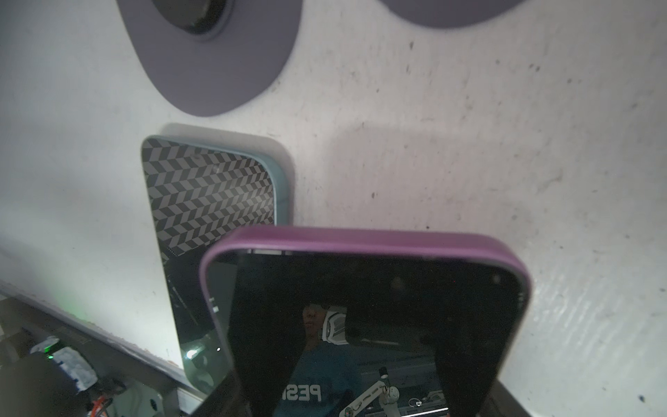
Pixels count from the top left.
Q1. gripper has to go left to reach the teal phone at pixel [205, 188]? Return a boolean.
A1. True

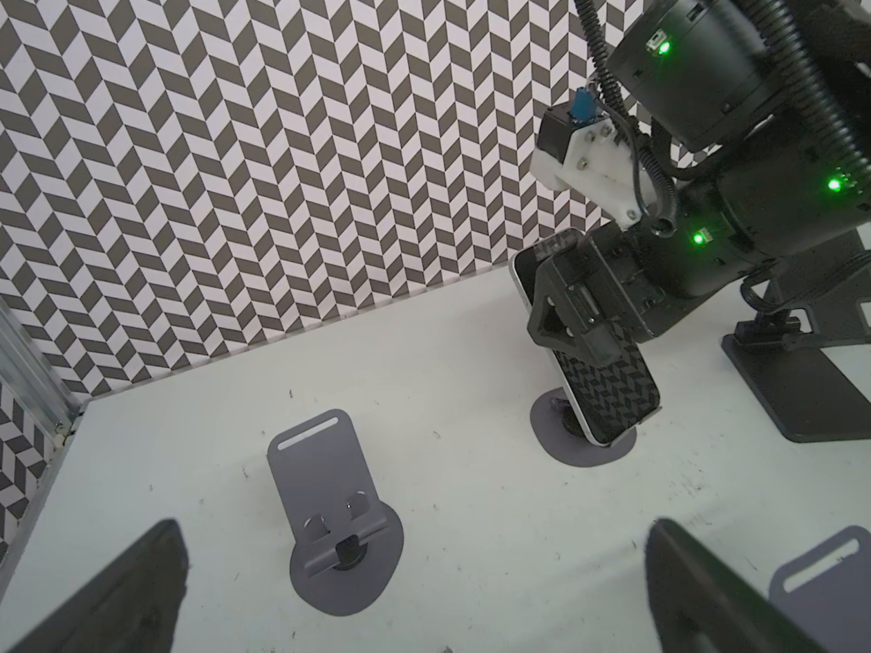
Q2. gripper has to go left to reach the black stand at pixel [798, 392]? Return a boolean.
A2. False

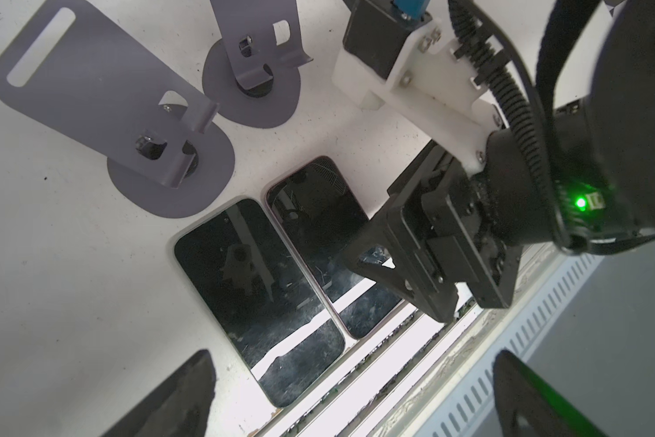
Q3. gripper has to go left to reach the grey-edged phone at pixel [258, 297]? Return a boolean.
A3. True

